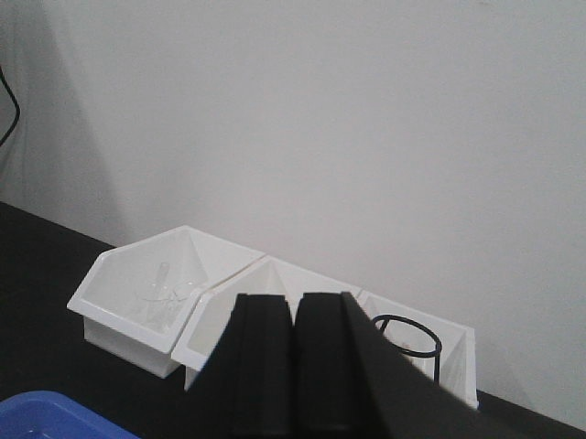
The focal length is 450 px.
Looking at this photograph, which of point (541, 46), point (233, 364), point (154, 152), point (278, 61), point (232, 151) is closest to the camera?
point (233, 364)

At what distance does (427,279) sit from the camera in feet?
2.229

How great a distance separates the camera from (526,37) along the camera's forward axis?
58.7cm

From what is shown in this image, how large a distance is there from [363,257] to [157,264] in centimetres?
32.0

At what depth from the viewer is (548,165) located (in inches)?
23.63

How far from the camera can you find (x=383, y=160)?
26.71 inches

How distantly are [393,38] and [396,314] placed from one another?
1.285 feet

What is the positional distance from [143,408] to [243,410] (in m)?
0.492

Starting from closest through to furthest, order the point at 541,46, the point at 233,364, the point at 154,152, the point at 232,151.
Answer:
the point at 233,364 < the point at 541,46 < the point at 232,151 < the point at 154,152

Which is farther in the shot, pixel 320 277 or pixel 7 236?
pixel 7 236

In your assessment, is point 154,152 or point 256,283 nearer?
point 256,283

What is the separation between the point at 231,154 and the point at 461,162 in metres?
0.371

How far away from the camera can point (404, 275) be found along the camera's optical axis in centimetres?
69.2

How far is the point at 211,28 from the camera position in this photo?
75.2 cm

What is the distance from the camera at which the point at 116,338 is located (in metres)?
0.565

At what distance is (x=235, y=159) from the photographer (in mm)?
771

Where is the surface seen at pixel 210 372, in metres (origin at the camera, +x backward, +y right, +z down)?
(-0.086, -0.015, 0.032)

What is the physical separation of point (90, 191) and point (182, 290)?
0.338 m

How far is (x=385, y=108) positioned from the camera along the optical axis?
0.666m

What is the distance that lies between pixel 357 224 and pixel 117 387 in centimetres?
39.8

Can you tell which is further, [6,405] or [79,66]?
[79,66]

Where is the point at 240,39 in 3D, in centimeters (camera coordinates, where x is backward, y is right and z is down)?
(-73.6, -8.3, -27.1)

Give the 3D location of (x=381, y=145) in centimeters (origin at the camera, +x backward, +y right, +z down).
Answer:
(-67.6, 13.5, -9.0)
